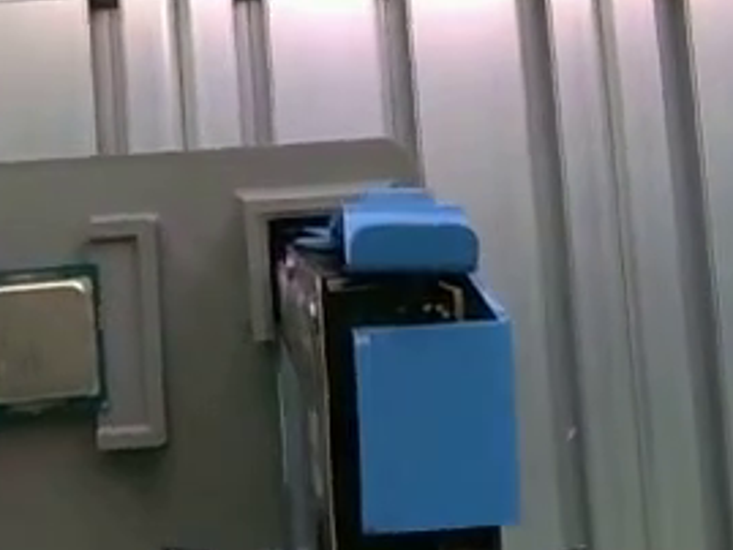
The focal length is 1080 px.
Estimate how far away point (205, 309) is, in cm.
28.2
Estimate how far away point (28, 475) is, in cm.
27.7
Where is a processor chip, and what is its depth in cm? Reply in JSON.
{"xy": [25, 322], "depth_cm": 26.8}
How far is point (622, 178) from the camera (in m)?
0.300
